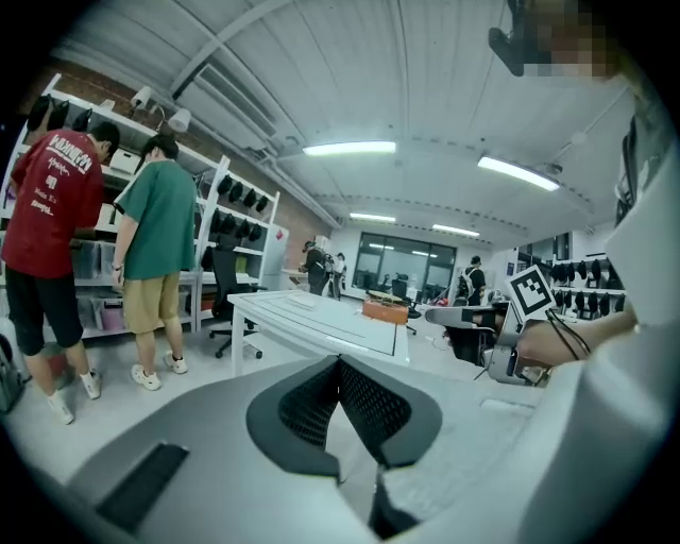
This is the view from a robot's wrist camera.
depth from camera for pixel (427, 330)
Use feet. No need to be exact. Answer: 11 feet.
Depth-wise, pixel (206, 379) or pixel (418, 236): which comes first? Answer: Pixel (206, 379).
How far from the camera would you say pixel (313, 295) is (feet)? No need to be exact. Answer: 4 feet.
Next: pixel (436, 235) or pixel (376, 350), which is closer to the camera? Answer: Pixel (376, 350).
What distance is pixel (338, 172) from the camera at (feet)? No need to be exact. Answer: 10 feet.
